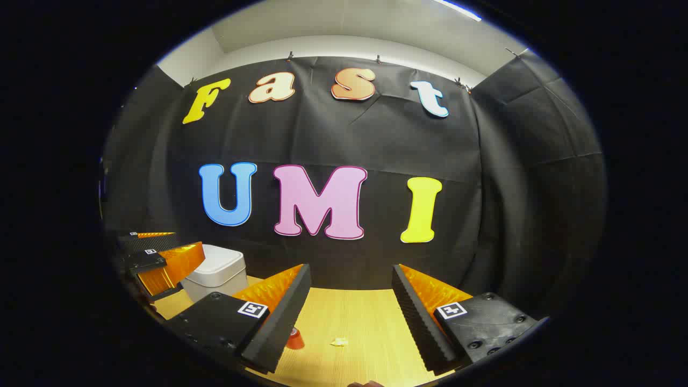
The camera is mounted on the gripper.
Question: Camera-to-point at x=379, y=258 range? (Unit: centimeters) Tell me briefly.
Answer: Somewhere near 71.1 centimetres.

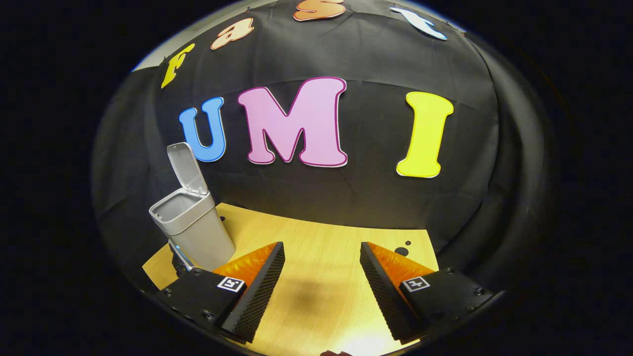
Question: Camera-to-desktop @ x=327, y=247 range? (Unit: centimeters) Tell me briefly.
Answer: Somewhere near 58.3 centimetres.

